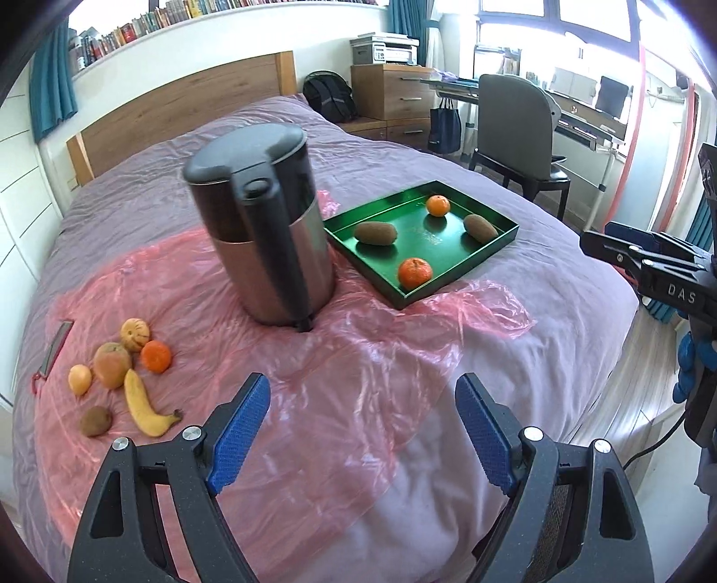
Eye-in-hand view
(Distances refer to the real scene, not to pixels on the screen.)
The point at column 511, row 351 and the point at column 326, row 314 are 9.4 in apart.
The point at column 548, row 252 and the point at column 285, row 137 are 18.1 in apart.
The point at column 379, row 385 and the point at column 587, row 210 are 70.6 in apart.
The point at column 379, row 385 has a depth from the camera of 11.1 in.
